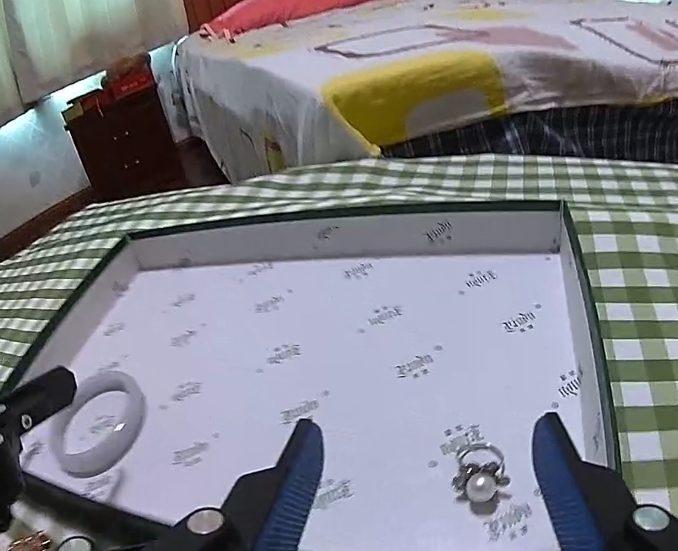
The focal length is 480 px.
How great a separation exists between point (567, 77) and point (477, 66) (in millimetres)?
156

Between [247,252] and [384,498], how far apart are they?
0.214 meters

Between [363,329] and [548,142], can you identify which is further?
[548,142]

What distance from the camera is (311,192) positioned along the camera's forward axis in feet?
1.470

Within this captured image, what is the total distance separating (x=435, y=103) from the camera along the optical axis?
1.657 feet

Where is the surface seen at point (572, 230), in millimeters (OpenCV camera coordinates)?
(125, -26, 234)

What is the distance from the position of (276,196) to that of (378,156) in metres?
0.115

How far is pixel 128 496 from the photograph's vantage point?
20.1cm

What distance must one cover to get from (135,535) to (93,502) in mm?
33

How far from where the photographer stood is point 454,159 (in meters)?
0.462

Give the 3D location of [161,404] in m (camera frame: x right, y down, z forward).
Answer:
(-0.103, 0.070, 0.248)

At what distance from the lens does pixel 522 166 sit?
424mm

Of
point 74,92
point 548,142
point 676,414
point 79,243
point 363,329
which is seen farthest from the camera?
point 74,92

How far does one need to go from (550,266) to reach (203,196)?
0.354 meters

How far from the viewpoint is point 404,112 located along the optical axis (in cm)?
50.0

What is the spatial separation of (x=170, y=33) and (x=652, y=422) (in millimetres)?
2486

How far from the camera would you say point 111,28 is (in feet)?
6.348

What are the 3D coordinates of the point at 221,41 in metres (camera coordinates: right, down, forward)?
(-0.495, -0.916, 1.672)

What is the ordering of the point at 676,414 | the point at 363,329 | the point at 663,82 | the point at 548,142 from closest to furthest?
the point at 676,414, the point at 363,329, the point at 548,142, the point at 663,82

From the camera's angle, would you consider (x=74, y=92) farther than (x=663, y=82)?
Yes

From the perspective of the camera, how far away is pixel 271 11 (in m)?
1.817

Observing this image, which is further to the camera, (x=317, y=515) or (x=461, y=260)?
(x=461, y=260)

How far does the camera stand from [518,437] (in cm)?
17.9
